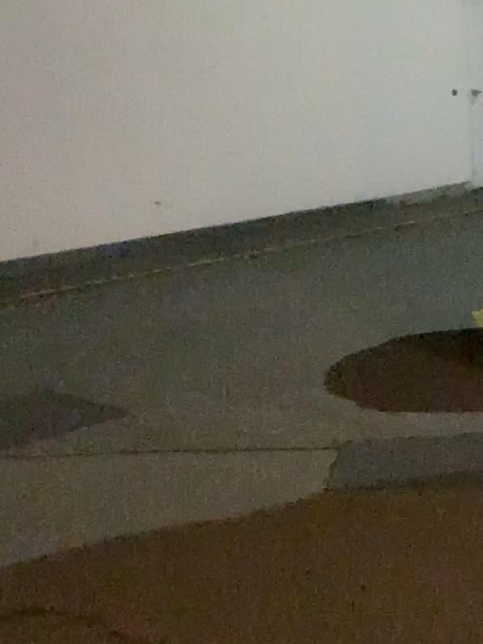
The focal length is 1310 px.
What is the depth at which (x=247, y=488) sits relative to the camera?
4.63 m

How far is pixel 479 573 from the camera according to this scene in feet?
12.1

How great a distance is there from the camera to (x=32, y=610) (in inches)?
151

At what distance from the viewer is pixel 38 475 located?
501 centimetres

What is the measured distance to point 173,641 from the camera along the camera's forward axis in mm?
3511
